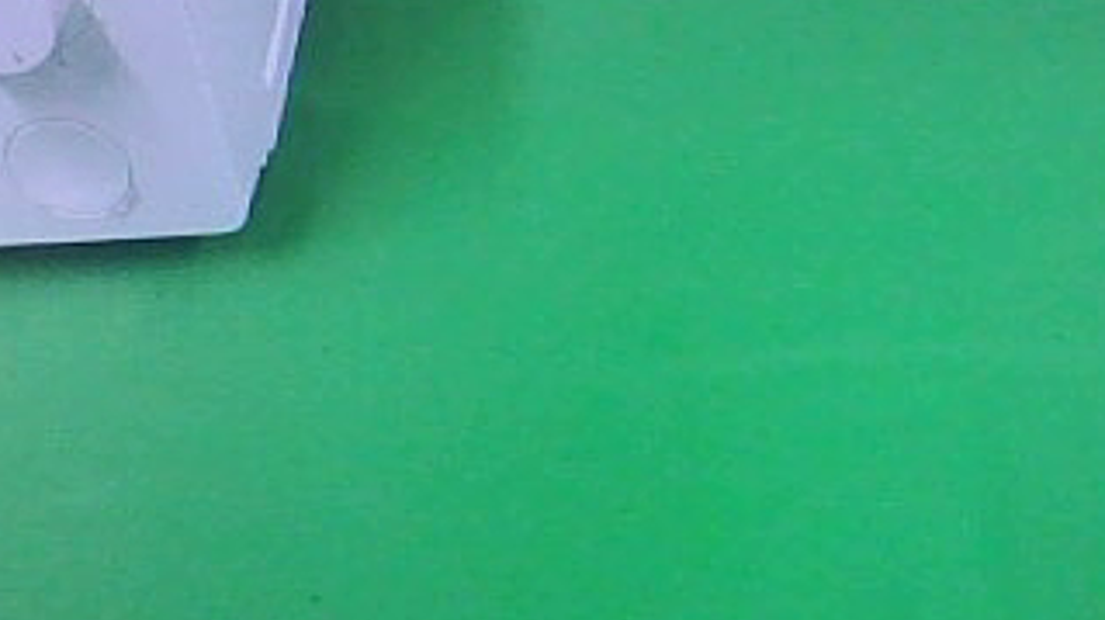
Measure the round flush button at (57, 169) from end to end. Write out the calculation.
Real size ≈ 3.5 cm
Endpoints: (8, 169), (129, 169)
Apparent size = 129 − 8 = 121 px
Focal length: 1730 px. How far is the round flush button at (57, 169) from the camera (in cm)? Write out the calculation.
Distance from the camera = focal length × real size ÷ apparent size = 1730 × 3.5 ÷ 121 = 50.0 cm
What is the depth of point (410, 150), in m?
0.57
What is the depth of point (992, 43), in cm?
62.0
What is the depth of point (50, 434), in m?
0.48
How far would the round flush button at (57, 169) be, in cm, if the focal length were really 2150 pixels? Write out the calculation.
Distance from the camera = focal length × real size ÷ apparent size = 2150 × 3.5 ÷ 121 = 62.2 cm
